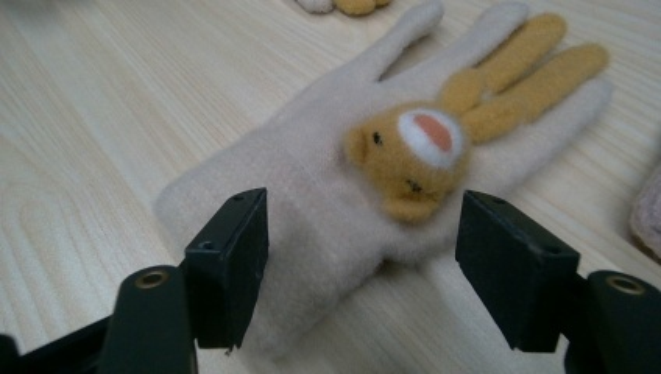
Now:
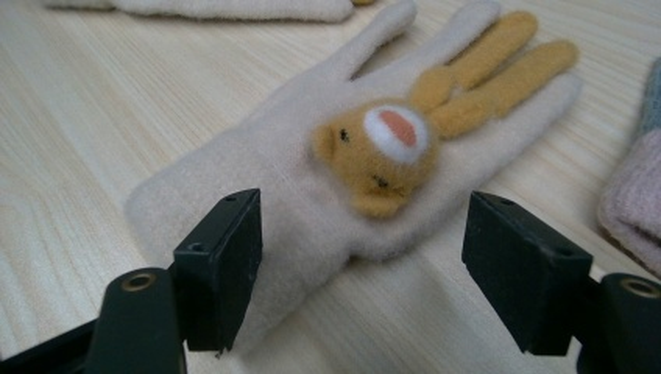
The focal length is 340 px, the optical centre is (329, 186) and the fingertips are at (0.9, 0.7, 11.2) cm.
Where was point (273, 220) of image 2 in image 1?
[305, 222]
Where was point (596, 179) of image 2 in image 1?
[626, 187]
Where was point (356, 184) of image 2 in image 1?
[388, 188]
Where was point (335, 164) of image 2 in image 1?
[368, 167]
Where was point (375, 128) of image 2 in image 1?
[410, 132]
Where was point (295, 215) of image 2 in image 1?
[327, 218]
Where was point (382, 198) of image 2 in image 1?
[415, 203]
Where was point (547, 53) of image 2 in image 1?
[577, 57]
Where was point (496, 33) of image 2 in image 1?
[524, 35]
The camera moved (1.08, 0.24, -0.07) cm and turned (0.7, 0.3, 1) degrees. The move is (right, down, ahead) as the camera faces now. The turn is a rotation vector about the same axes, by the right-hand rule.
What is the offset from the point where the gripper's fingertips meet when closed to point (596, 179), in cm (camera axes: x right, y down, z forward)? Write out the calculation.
Match in image 1: (626, 187)
Lens distortion: small
Without the rotation = (626, 187) rotated by (-0.7, -0.3, -1) degrees = (623, 186)
Disparity in x = 623 - 596 = 27 px
Pixels from centre = 623 - 329 = 294 px
Depth = (focal length * move right - pixels from centre * move ahead) / disparity = (340 * 1.08 - 294 * (-0.07)) / 27 = (367.2 - (-20.58)) / 27 = 387.78 / 27 = 14.4 cm
Right of the camera = (x - centre x) * depth / focal length = (596 - 329) * 14.4 / 340 = 11.3 cm
Down from the camera = (y - centre y) * depth / focal length = (179 - 186) * 14.4 / 340 = -0.3 cm
From the fingertips = (right, down, depth) - fingertips = (11.3, -0.3, 14.4) - (0.9, 0.7, 11.2) = (10.4, -1.0, 3.2) cm
If I closed now, would that point be between the fingertips? no
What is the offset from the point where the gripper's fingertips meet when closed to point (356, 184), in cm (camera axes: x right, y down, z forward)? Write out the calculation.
Match in image 1: (388, 188)
Lens distortion: small
Without the rotation = (388, 188) rotated by (-0.7, -0.3, -1) degrees = (386, 191)
Disparity in x = 386 - 356 = 30 px
Pixels from centre = 386 - 329 = 57 px
Depth = (focal length * move right - pixels from centre * move ahead) / disparity = (340 * 1.08 - 57 * (-0.07)) / 30 = (367.2 - (-3.99)) / 30 = 371.19 / 30 = 12.4 cm
Right of the camera = (x - centre x) * depth / focal length = (356 - 329) * 12.4 / 340 = 1.0 cm
Down from the camera = (y - centre y) * depth / focal length = (184 - 186) * 12.4 / 340 = -0.1 cm
From the fingertips = (right, down, depth) - fingertips = (1.0, -0.1, 12.4) - (0.9, 0.7, 11.2) = (0.1, -0.8, 1.2) cm
If I closed now, would that point be between the fingertips? maybe
